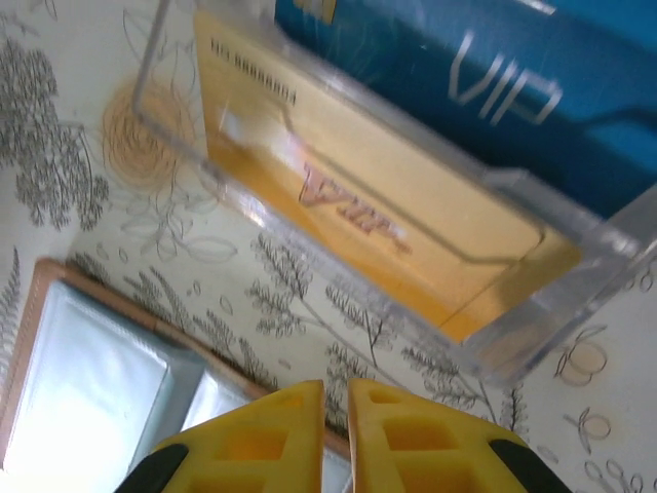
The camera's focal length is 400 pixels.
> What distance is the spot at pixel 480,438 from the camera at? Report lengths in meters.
roughly 0.063m
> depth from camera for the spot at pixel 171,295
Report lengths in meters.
roughly 0.150m
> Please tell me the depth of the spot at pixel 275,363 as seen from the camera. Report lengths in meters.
roughly 0.140m
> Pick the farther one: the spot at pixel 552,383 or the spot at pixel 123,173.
the spot at pixel 123,173
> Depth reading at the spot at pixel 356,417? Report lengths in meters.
roughly 0.071m
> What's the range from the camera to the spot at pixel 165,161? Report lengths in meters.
roughly 0.145m
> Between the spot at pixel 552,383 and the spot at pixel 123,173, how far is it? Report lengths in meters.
roughly 0.162m
